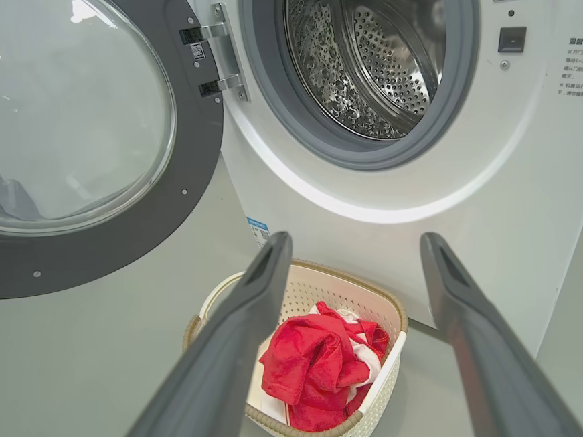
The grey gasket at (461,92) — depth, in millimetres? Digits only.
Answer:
334
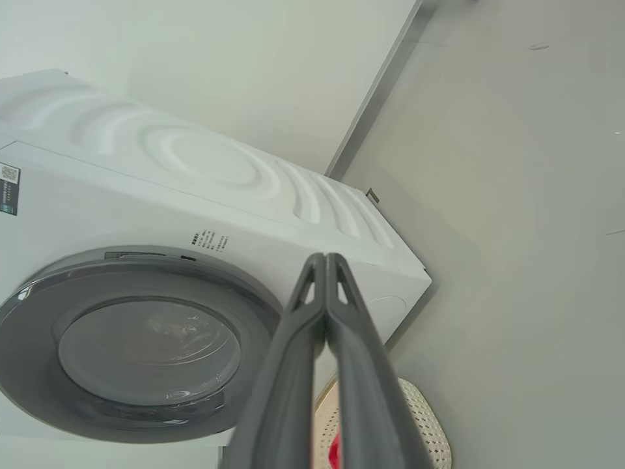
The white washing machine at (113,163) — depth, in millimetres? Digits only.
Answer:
479
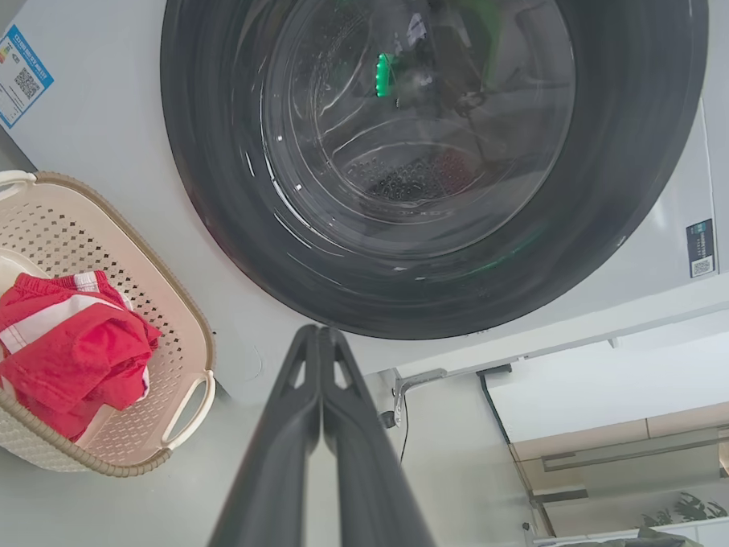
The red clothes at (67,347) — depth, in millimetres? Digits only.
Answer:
324
